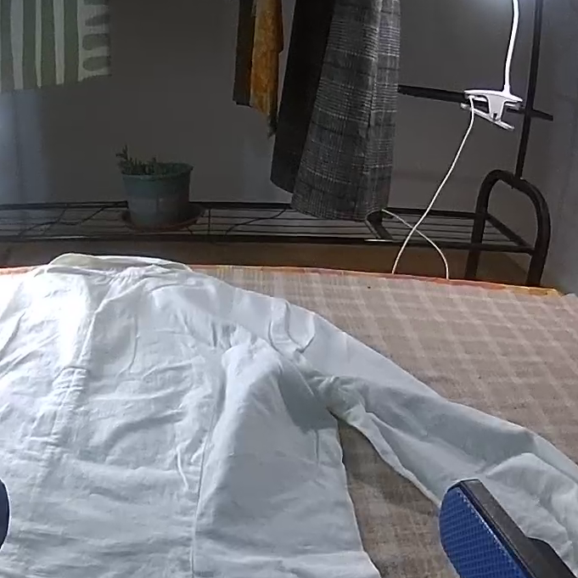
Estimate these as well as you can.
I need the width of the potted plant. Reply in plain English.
Side to side, the width of the potted plant is about 5.3 inches.
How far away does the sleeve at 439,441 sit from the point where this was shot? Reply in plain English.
Measured from the camera, the sleeve at 439,441 is 14.8 inches away.
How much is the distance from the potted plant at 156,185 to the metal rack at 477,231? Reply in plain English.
The 3D distance between the potted plant at 156,185 and the metal rack at 477,231 comes to 33.2 inches.
